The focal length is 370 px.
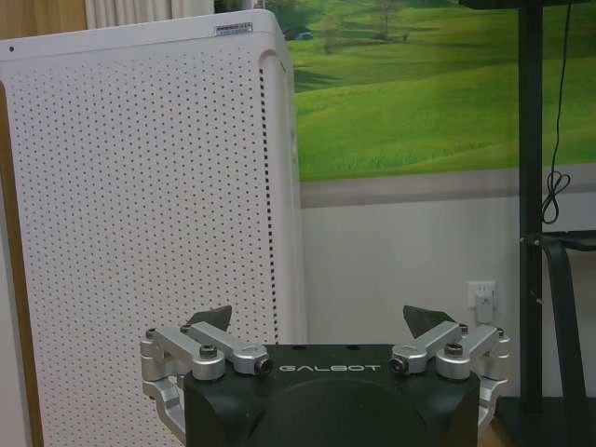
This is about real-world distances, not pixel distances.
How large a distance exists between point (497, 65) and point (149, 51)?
95.8 centimetres

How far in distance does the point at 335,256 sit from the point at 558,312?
1.969 ft

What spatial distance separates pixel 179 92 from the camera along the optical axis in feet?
2.203

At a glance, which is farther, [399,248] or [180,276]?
[399,248]

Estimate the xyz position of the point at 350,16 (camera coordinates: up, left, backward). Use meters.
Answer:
(0.648, -0.157, -1.117)

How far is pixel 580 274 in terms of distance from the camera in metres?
1.083

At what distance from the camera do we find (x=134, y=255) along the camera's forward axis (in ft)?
2.330

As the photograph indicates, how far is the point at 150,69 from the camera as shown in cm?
67.5

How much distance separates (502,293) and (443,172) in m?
0.413

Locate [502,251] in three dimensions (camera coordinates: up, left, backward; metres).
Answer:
(-0.071, -0.617, -1.112)

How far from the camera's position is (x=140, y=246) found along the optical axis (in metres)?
0.707

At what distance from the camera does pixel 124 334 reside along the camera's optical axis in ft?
2.386

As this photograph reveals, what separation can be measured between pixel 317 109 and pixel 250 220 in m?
0.617

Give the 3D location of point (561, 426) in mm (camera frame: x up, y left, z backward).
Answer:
(-520, -685, -957)

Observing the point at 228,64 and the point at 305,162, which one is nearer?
the point at 228,64

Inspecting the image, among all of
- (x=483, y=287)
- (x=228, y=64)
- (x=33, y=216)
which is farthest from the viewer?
(x=483, y=287)

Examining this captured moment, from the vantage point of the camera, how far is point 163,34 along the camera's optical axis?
26.22 inches

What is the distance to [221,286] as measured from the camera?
0.691 meters

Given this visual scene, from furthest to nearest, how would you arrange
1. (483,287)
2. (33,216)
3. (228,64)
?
(483,287) → (33,216) → (228,64)

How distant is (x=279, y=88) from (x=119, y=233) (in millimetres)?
413

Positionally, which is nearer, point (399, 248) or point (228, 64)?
point (228, 64)

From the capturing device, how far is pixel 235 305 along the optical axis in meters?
0.687

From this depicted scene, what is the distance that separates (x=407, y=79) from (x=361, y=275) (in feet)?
2.027
